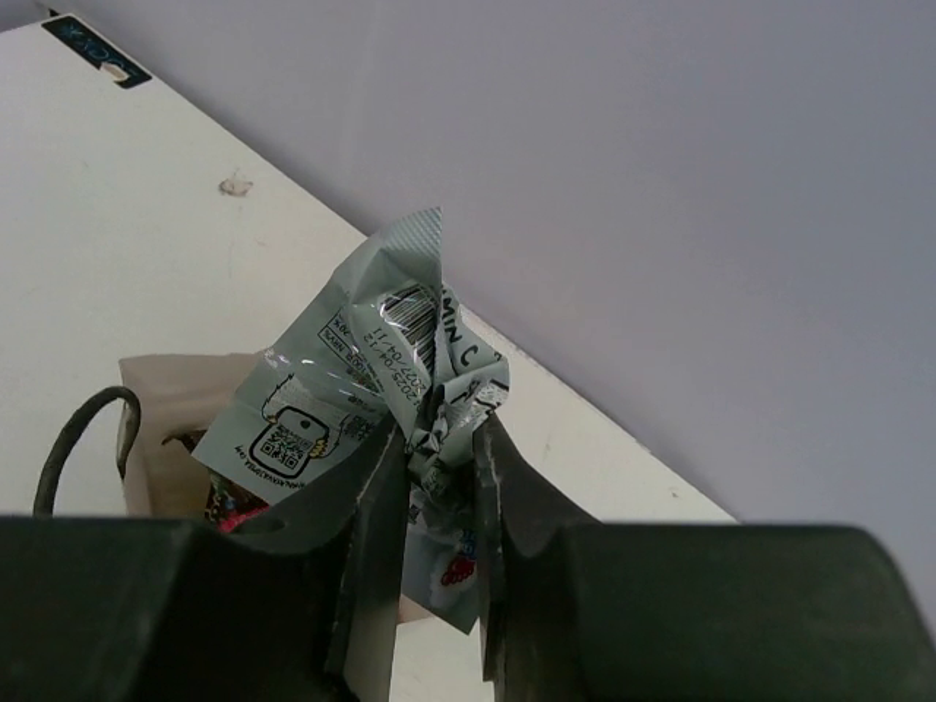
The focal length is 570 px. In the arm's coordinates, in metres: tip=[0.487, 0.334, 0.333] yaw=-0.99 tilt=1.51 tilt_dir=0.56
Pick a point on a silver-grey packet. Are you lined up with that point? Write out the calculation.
Silver-grey packet: at (382, 344)
Going straight down, the gripper lands at: (444, 423)
Gap right in the image: about -0.022 m
Gap up in the image: about 0.001 m
Image right, in the arm's axes = (cos(yaw), sin(yaw)) = (cos(-0.99), sin(-0.99)) = (0.549, -0.836)
Image up, in the arm's axes = (-sin(yaw), cos(yaw)) = (0.836, 0.549)
Move = gap right * image right + gap up * image up = -0.022 * (0.549, -0.836) + 0.001 * (0.836, 0.549) = (-0.011, 0.019) m
Target = tip + move = (0.487, 0.334) + (-0.011, 0.019) = (0.476, 0.353) m
Length of the move = sqrt((-0.011)^2 + 0.019^2) = 0.022 m
Lined up (within 0.02 m)? 0.022 >= 0.02, so no
